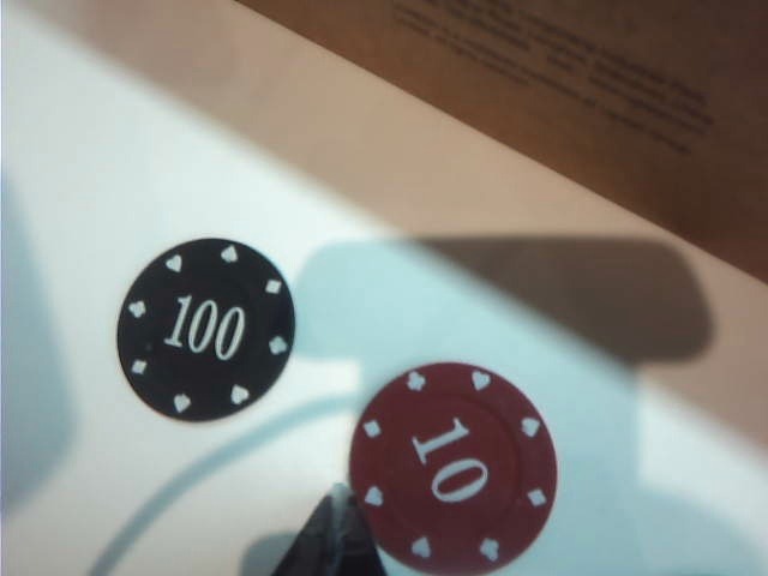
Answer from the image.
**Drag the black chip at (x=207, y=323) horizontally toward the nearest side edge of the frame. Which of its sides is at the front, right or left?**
left

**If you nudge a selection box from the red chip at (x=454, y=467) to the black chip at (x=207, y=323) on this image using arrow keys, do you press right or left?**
left

